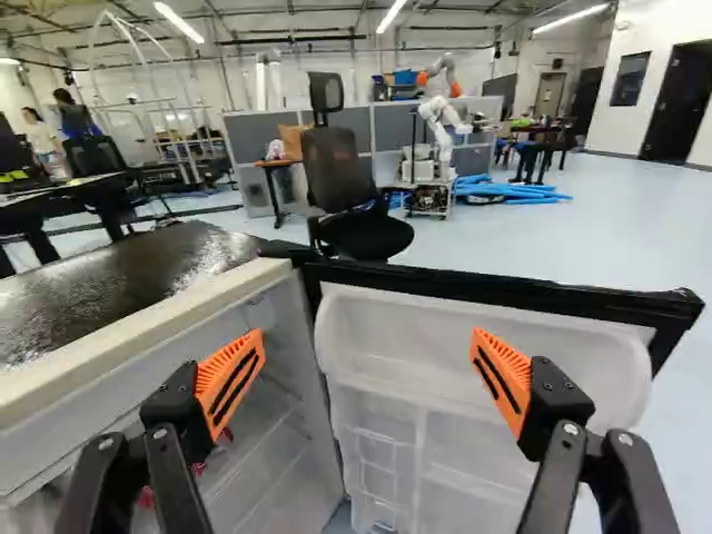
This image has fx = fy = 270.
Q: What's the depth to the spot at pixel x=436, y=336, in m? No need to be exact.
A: about 0.36 meters
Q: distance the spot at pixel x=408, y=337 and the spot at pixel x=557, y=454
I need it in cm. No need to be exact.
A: about 28 centimeters
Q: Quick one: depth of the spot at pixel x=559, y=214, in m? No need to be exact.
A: about 2.91 meters
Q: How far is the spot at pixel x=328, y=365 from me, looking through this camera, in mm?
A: about 386 millimeters
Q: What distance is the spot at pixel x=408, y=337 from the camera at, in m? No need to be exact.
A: about 0.37 meters
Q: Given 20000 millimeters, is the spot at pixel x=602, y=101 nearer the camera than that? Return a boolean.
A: true
